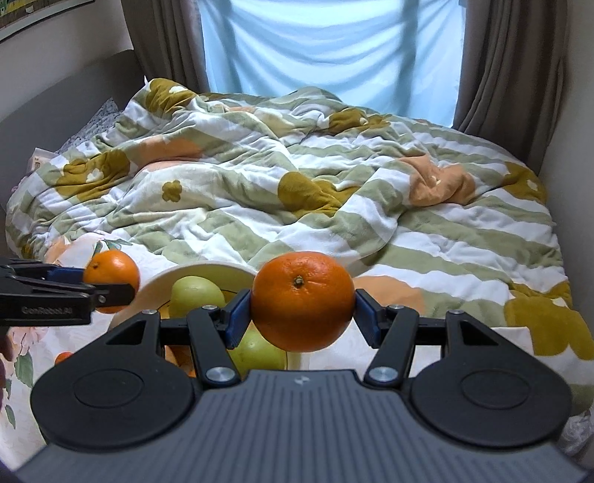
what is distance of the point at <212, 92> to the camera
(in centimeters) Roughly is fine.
135cm
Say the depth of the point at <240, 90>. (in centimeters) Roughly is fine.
139cm
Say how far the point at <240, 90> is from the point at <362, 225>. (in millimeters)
1250mm
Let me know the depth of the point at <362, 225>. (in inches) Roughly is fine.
20in
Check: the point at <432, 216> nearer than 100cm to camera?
yes
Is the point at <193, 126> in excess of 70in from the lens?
no
